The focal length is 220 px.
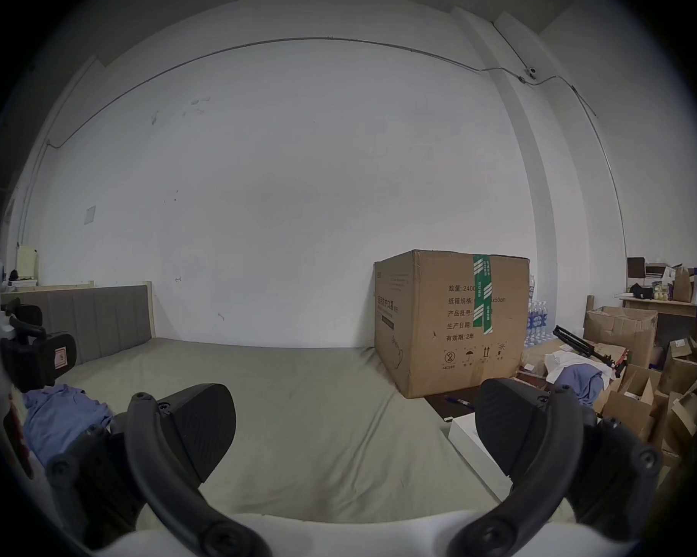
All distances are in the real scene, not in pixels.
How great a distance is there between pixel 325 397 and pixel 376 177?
122.1 cm

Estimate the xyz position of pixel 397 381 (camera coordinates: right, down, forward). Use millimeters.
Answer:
(184, 389, 746)

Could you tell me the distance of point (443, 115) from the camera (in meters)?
1.32

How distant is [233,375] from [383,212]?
3.811 ft

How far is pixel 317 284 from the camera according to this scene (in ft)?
4.00

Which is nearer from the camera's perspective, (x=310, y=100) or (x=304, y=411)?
(x=304, y=411)

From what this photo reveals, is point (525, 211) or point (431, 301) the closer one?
point (431, 301)

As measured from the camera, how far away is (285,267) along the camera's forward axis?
3.944ft

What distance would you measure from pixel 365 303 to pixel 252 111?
5.151 ft

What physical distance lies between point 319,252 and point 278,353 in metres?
0.60

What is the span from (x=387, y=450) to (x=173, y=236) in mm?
1591

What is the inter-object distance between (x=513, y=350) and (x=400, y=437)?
0.58 metres

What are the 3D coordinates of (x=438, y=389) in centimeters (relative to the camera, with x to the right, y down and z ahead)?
(30.8, 38.4, 64.5)

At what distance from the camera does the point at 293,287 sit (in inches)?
47.48

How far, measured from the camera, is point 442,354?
0.64 metres

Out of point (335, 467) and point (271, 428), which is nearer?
point (335, 467)

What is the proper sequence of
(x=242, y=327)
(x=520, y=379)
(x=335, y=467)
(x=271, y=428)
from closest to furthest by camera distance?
(x=335, y=467)
(x=271, y=428)
(x=520, y=379)
(x=242, y=327)

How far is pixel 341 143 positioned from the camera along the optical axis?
1.23 meters

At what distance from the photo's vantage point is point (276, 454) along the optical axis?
36.2 centimetres

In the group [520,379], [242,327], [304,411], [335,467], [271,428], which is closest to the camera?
[335,467]

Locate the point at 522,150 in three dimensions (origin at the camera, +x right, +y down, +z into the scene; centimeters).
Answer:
(170.9, -127.5, 143.7)

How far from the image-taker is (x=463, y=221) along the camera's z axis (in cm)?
132.7

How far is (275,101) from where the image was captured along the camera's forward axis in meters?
1.19
